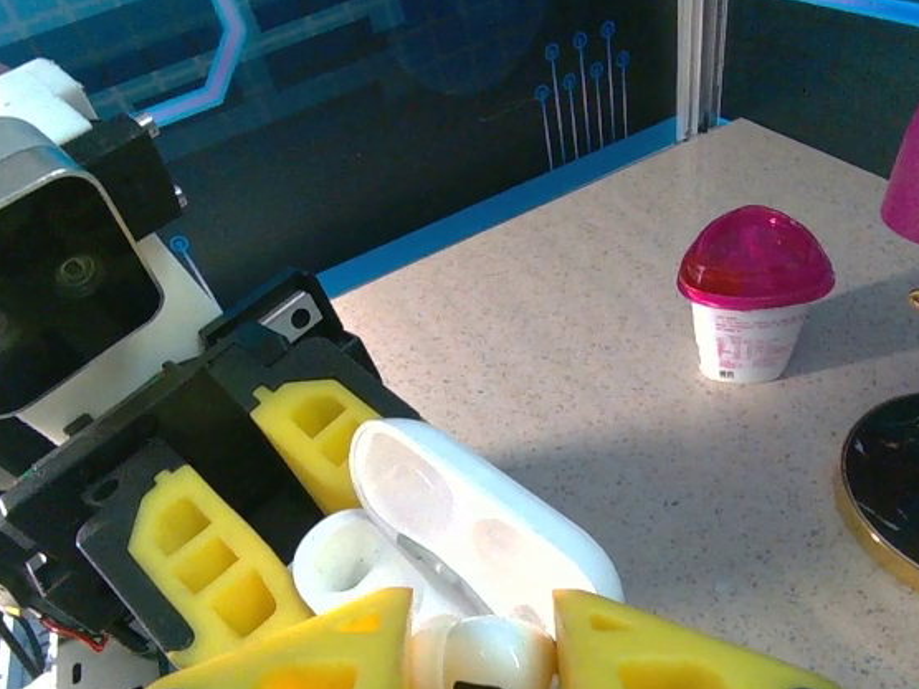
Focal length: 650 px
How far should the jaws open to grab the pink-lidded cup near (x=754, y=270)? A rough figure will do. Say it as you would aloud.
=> nine centimetres
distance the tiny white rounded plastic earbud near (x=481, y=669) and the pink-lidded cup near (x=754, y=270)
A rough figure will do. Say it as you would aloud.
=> forty-one centimetres
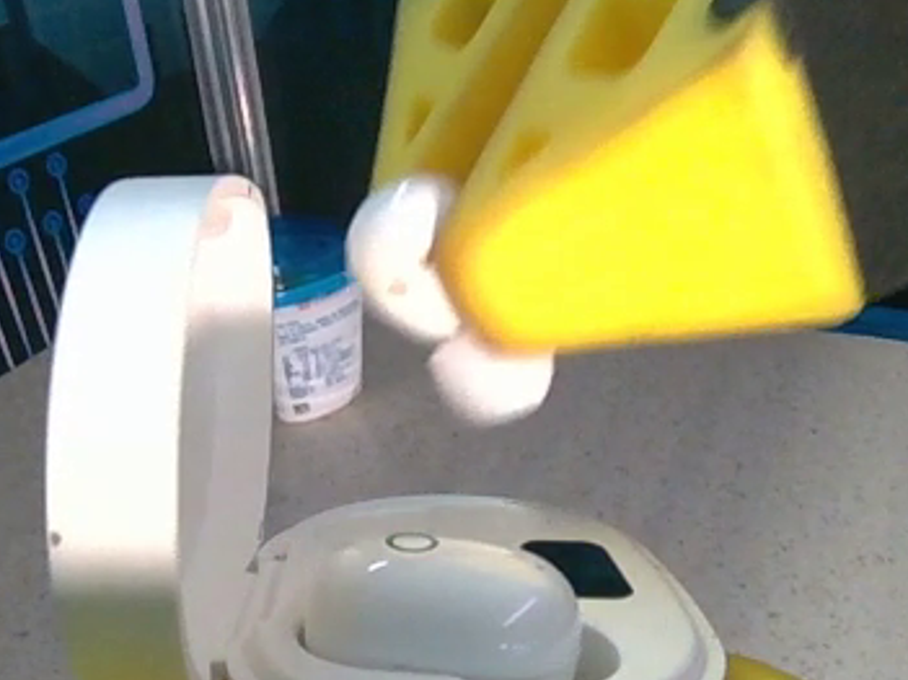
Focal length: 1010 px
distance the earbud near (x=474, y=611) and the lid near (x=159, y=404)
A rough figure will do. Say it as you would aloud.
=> three centimetres
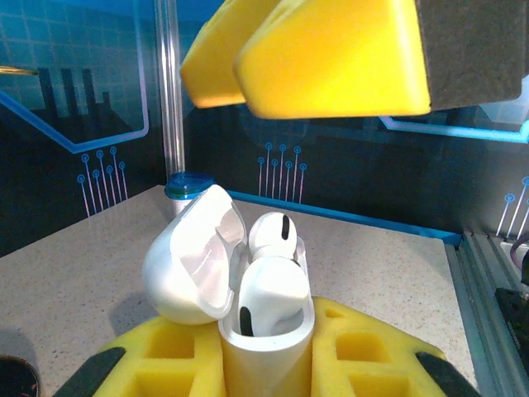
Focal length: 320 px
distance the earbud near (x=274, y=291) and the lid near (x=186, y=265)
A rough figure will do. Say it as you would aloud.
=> two centimetres
